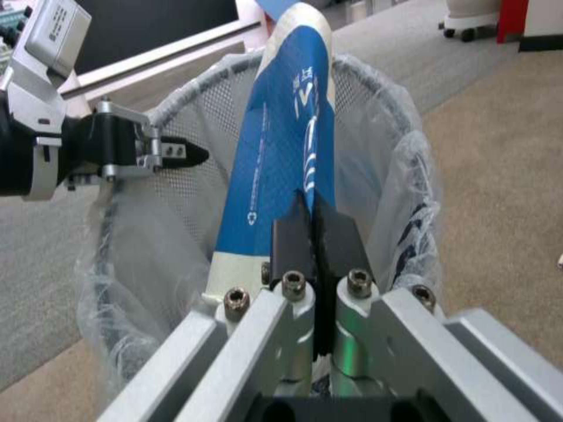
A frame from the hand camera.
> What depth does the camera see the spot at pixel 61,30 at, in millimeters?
179
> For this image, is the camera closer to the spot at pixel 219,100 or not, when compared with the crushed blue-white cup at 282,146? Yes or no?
no
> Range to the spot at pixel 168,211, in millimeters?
254
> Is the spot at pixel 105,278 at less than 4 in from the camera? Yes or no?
no
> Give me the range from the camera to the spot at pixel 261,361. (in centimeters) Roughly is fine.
7
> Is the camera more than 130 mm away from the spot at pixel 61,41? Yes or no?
yes
